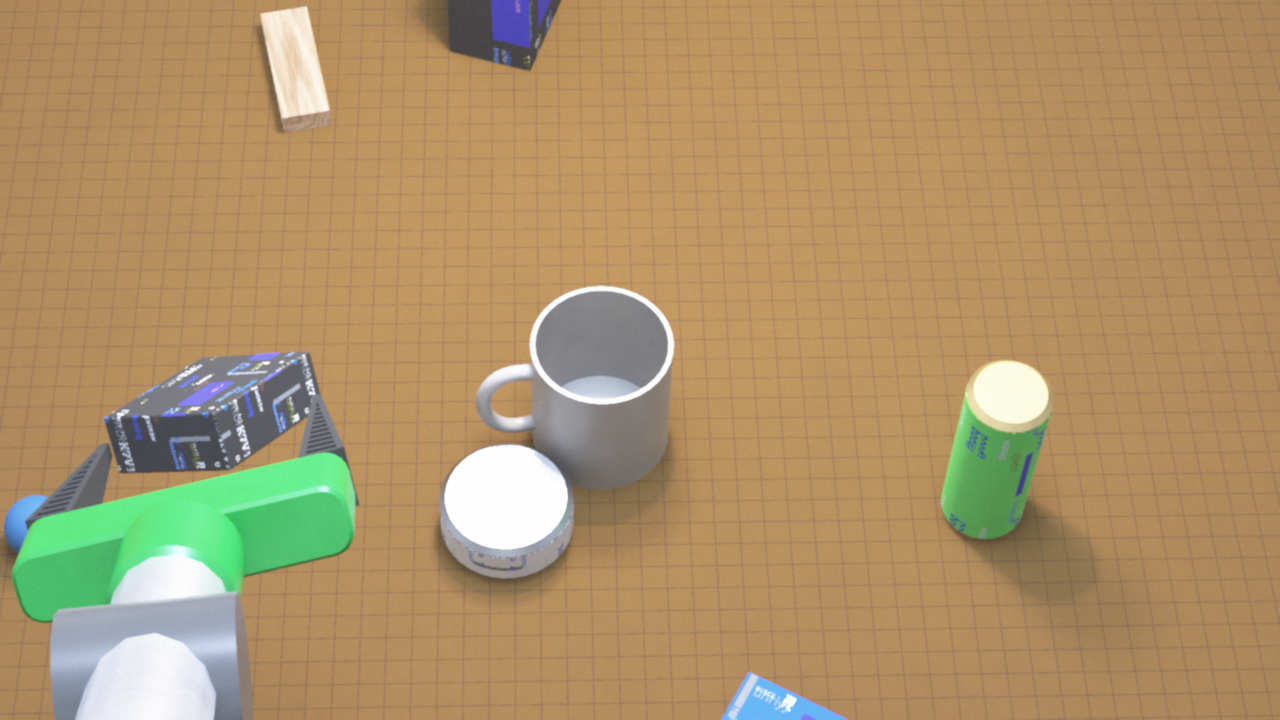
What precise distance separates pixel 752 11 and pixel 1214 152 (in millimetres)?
356

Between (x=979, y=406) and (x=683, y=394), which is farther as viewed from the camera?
(x=683, y=394)

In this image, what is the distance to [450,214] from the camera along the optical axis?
5.697 ft

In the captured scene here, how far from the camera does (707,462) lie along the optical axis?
1623 millimetres

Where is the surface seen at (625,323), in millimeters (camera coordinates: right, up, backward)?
(-9, 24, -1601)

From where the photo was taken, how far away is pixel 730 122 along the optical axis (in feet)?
5.88

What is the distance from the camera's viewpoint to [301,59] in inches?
70.59

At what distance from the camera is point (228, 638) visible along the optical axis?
0.87 m

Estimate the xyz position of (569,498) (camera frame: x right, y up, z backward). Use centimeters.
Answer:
(-4.5, -8.8, -156.5)

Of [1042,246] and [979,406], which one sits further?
[1042,246]

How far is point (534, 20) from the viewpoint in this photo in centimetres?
178.5

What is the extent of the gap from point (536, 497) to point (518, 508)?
0.01m

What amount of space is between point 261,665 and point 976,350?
1.722ft

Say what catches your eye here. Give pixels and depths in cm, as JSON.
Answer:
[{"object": "box", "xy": [213, 413], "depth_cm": 114.8}, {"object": "mug", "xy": [594, 364], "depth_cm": 164.4}]

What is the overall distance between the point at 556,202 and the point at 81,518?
0.75m

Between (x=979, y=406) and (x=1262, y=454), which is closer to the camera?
(x=979, y=406)

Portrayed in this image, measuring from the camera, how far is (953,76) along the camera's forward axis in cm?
182.1

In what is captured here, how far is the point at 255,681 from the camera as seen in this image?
4.999 ft
